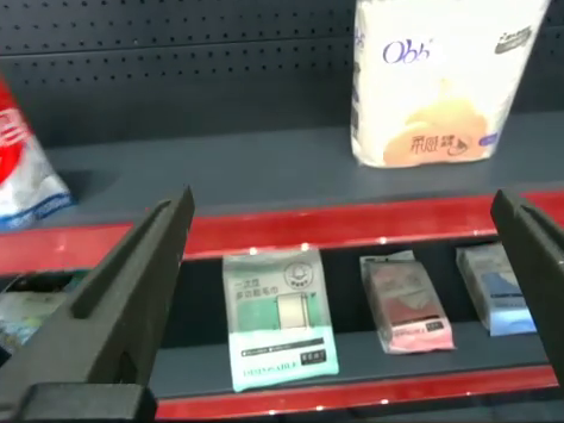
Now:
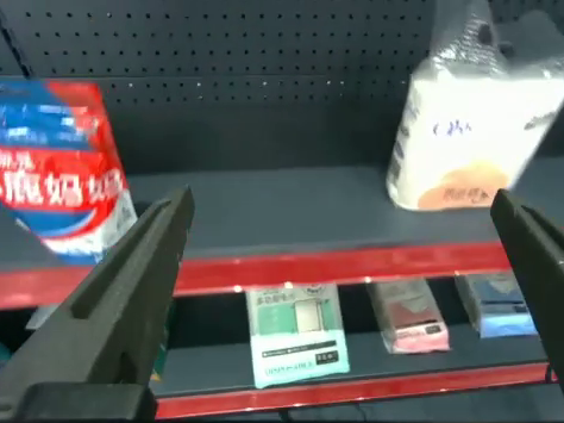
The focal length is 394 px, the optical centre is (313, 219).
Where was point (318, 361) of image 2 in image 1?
[303, 361]
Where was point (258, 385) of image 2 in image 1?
[237, 388]
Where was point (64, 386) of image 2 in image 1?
on the gripper
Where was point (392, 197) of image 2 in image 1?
[355, 154]
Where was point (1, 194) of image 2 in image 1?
out of view
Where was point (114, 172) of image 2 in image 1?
[12, 113]
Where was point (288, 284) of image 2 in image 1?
[233, 252]
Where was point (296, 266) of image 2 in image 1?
[240, 230]
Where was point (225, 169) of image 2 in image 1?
[177, 137]
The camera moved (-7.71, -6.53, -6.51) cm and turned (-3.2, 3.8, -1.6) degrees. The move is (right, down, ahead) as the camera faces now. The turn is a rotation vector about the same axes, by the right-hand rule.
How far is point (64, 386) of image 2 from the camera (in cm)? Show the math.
In image 1: it moves with the camera, so can't triangulate
Depth: about 6.4 cm
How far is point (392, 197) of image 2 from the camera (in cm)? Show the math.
In image 1: (355, 154)
Lens distortion: small
With the camera's turn undone = (355, 154) rotated by (3.2, -3.8, 1.6) degrees = (331, 132)
Parallax in y = 132 - 197 = -65 px
Pixels from centre = 132 - 219 = -87 px
Depth = (focal length * move down - pixels from centre * move ahead) / parallax = (394 * (-6.53) - (-87) * (-6.51)) / (-65) = (-2572.82 - 566.37) / (-65) = -3139.19 / (-65) = 48.3 cm
